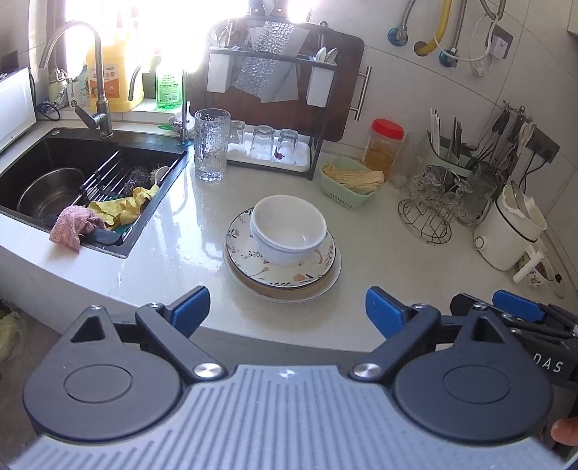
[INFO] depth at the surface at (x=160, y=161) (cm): 68.6
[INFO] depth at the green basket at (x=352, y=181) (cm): 60.5
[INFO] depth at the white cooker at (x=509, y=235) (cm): 51.4
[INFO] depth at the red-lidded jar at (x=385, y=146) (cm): 67.4
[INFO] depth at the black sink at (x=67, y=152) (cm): 69.5
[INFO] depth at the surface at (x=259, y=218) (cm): 43.6
